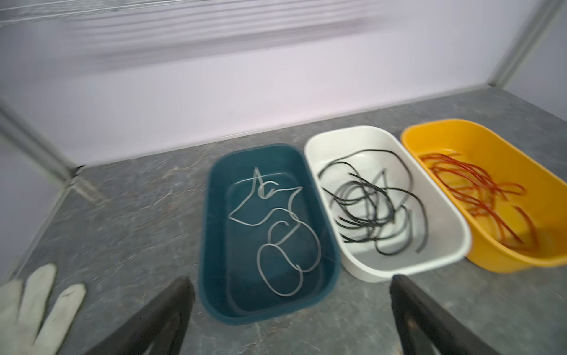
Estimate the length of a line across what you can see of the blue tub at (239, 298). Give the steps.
Real size ~ 24.3 cm
Edges: (241, 151), (279, 315)
Size in the image = sqrt((279 - 241)**2 + (315 - 151)**2) = 168 px
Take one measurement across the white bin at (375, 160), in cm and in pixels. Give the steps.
Real size ~ 23.8 cm
Edges: (364, 126), (415, 273)
Size in the image = sqrt((415 - 364)**2 + (273 - 126)**2) = 156 px
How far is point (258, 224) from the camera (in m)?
0.329
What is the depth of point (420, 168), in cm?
30.7
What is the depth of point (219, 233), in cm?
30.5
